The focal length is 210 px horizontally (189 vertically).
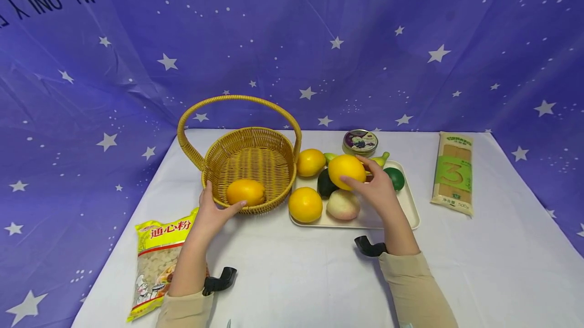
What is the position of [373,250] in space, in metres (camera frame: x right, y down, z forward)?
(0.150, 0.180, 0.400)

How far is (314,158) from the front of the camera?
1.846 ft

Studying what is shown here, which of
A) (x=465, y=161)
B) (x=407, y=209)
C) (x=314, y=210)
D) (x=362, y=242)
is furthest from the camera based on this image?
(x=465, y=161)

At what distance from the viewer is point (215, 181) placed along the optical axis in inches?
22.35

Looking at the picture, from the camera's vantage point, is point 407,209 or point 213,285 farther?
point 407,209

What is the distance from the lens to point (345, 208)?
18.09 inches

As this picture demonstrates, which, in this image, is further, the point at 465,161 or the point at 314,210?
the point at 465,161

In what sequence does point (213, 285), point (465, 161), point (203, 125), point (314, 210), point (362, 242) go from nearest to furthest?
point (213, 285) → point (362, 242) → point (314, 210) → point (465, 161) → point (203, 125)

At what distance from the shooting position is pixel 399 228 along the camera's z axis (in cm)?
36.7

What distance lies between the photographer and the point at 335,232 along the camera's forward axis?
49.5cm

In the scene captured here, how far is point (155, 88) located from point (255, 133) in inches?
11.04

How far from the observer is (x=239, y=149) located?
2.100ft

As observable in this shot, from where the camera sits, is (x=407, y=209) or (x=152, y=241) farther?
(x=407, y=209)

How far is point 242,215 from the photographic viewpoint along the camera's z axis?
0.516 m

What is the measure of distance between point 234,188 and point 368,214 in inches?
12.53

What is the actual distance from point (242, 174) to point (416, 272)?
0.446 metres

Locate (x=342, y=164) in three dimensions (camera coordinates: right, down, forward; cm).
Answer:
(10.4, 0.1, 45.2)

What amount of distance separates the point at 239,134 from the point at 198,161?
15.1 cm

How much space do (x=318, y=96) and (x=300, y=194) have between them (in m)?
0.311

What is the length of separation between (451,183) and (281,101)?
0.506m

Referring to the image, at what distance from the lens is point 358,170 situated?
1.468ft

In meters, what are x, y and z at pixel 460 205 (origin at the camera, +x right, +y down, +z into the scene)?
(0.396, 0.108, 0.506)

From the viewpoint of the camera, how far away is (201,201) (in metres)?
0.450
